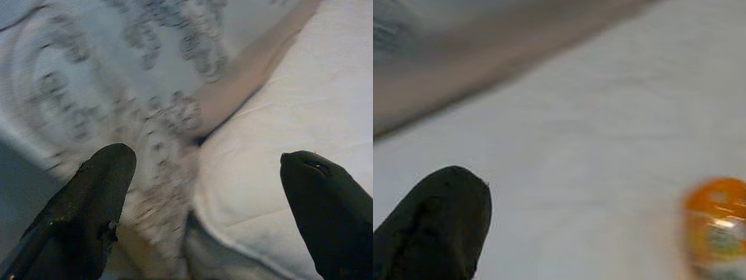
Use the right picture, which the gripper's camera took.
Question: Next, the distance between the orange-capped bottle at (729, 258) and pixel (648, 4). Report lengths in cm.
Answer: 53.3 centimetres.

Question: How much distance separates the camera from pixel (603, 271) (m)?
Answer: 0.292 metres.

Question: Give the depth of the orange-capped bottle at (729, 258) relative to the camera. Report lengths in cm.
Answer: 24.7 centimetres.

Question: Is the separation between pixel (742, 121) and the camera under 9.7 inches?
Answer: No.

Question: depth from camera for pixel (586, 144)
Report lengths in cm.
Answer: 41.3 centimetres.

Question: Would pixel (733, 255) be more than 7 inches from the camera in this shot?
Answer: Yes.

